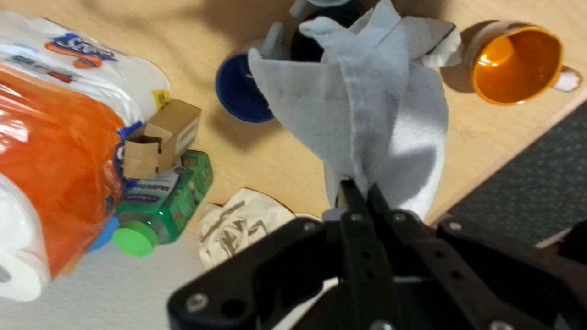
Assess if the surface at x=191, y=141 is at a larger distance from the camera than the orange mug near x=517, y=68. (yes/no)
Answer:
Yes
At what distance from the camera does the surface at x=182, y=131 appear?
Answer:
51.3 cm
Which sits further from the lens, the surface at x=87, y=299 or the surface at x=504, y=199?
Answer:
The surface at x=504, y=199
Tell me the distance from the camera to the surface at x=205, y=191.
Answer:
60.4 cm
